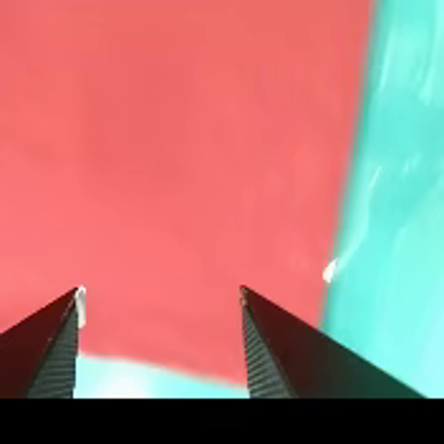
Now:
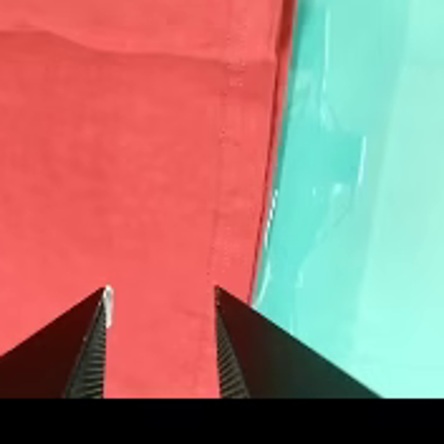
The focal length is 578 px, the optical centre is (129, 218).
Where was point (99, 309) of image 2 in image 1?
on the gripper
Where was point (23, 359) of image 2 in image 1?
on the gripper
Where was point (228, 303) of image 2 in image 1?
on the gripper
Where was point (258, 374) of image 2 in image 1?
on the gripper
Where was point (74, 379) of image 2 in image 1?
on the gripper
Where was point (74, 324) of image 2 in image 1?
on the gripper
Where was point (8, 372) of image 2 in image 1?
on the gripper
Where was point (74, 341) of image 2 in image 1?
on the gripper
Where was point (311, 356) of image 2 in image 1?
on the gripper
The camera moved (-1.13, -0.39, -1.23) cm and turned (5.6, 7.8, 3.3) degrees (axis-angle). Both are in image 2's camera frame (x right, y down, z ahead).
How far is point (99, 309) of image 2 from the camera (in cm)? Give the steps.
Match in image 1: it moves with the camera, so can't triangulate
Estimated depth ≈ 14.9 cm
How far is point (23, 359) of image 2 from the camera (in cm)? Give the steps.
Match in image 1: it moves with the camera, so can't triangulate
Estimated depth ≈ 11.8 cm
